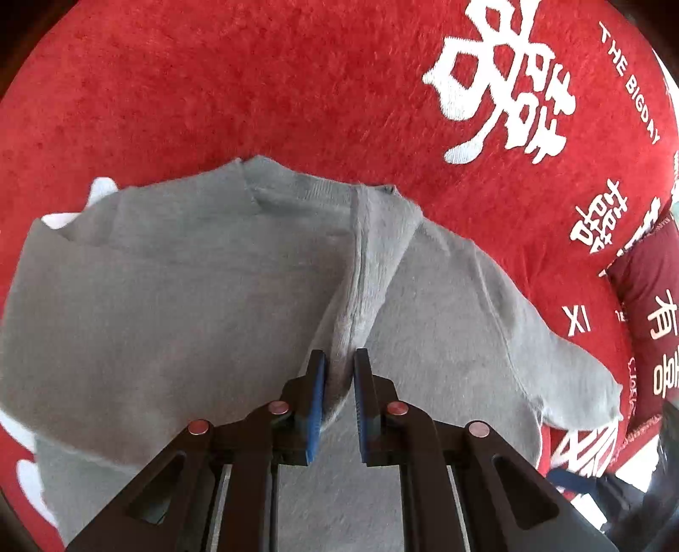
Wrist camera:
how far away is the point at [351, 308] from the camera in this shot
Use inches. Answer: 5.2 inches.
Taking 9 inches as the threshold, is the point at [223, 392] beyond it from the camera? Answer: No.
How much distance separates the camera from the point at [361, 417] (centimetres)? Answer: 7.4 centimetres.
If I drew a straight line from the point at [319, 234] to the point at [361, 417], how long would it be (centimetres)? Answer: 13.3 centimetres.
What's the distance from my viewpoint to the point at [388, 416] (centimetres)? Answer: 7.2 centimetres.
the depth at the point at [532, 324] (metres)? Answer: 0.221 metres.
